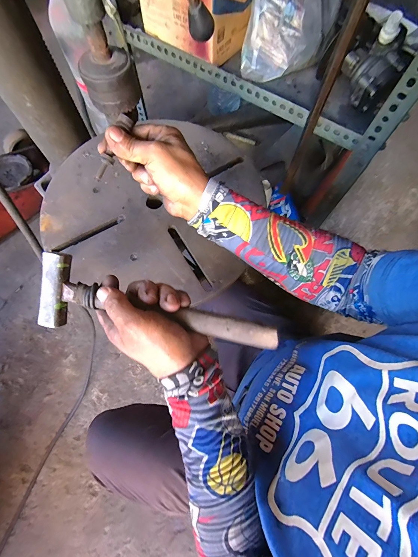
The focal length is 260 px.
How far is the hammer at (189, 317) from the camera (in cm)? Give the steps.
Opposite edges: (39, 308), (277, 332)
Actual size across the line of sight ≈ 24.7 cm
Size in pixels = sqrt((277 - 39)^2 + (332 - 308)^2) = 239 px
Distance from the camera = focal length * actual size / size in pixels = 260 * 24.7 / 239 = 26.9 cm
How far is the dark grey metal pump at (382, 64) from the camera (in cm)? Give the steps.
Opposite edges: (400, 10), (356, 109)
Actual size across the line of sight ≈ 19.0 cm
Size in pixels = sqrt((400 - 356)^2 + (109 - 10)^2) = 108 px
Distance from the camera = focal length * actual size / size in pixels = 260 * 19.0 / 108 = 45.7 cm
